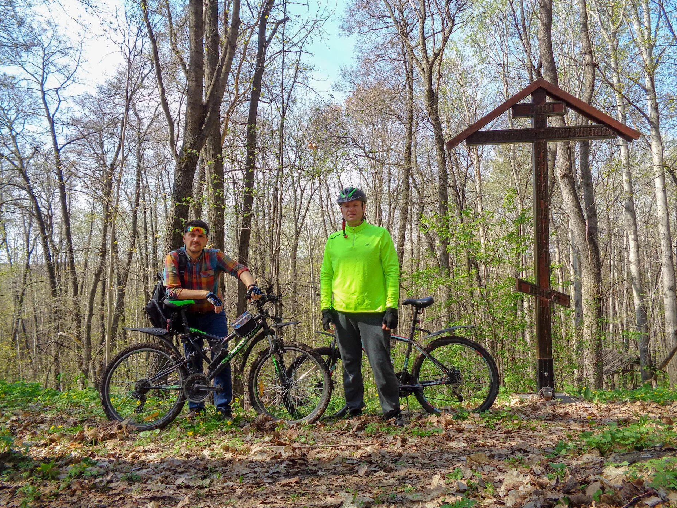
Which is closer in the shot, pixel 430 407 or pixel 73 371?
pixel 430 407

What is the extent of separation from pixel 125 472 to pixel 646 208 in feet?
101

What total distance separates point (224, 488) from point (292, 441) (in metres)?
1.00

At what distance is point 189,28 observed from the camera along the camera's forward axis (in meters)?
7.14

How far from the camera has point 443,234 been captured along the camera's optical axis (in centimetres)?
819

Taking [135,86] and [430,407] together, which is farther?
[135,86]

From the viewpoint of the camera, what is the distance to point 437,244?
41.6ft

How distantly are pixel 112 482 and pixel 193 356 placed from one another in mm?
1582

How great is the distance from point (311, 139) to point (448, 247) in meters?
5.94

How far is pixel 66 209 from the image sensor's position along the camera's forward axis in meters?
18.1

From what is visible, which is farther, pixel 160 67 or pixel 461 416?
pixel 160 67

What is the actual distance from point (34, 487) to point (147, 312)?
1.94 m

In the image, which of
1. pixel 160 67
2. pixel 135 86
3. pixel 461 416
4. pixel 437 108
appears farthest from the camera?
pixel 135 86

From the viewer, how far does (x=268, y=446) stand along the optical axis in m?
3.89

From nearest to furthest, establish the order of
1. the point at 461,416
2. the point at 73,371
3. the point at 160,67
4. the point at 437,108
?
the point at 461,416 → the point at 160,67 → the point at 437,108 → the point at 73,371

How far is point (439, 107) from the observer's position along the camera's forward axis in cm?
1664

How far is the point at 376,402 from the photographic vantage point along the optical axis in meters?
6.07

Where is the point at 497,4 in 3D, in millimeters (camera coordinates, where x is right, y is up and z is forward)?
(5250, 8231, 15722)

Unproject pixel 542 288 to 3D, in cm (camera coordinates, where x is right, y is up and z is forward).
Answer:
(222, -37, 519)

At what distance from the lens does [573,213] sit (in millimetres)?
9028

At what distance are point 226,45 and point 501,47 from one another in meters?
13.7

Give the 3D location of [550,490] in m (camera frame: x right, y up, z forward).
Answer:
(1.13, -1.26, 2.56)

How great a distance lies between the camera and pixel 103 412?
519cm
